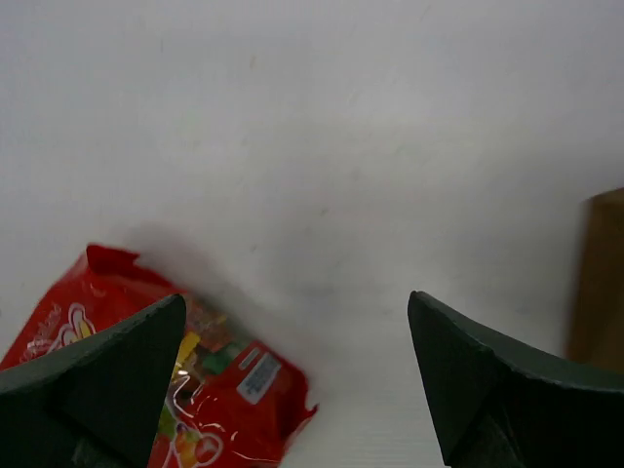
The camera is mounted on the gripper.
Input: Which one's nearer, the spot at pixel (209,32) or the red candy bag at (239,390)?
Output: The closer one is the red candy bag at (239,390).
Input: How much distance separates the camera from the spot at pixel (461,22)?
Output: It's 24.9 cm away.
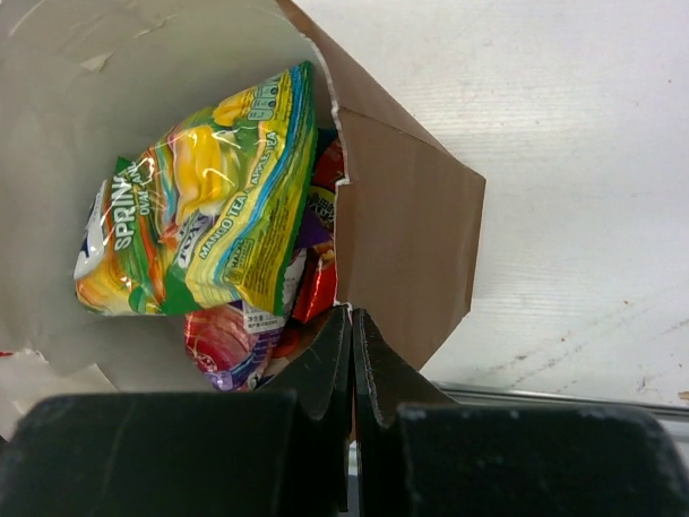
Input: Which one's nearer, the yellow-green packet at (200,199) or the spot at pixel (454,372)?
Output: The closer one is the yellow-green packet at (200,199).
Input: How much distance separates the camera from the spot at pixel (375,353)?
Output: It's 10.3 cm away.
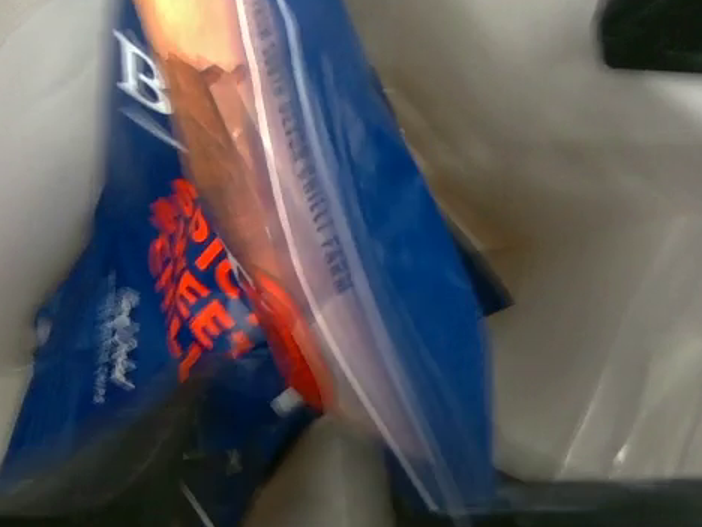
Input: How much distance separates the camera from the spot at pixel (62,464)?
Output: It's 7.9 cm away.
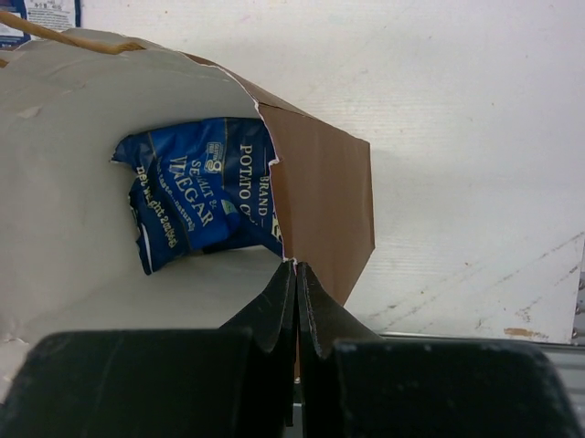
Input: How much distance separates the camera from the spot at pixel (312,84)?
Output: It's 40.1 cm away.
